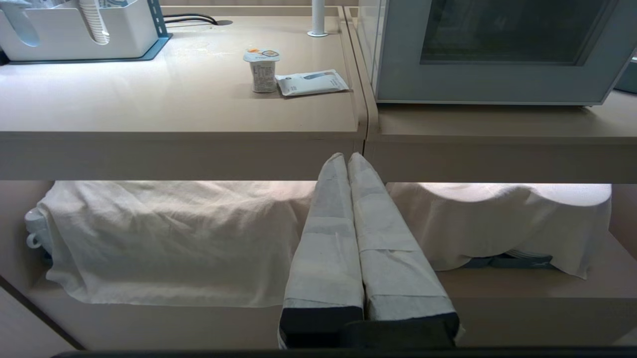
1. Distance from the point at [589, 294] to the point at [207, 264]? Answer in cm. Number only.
98.4
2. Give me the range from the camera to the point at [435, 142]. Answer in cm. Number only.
49.6
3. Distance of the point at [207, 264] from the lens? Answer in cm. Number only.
81.7
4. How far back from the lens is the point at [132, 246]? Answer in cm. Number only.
81.8
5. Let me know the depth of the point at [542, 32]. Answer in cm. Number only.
46.0
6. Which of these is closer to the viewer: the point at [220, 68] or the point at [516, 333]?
point at [220, 68]
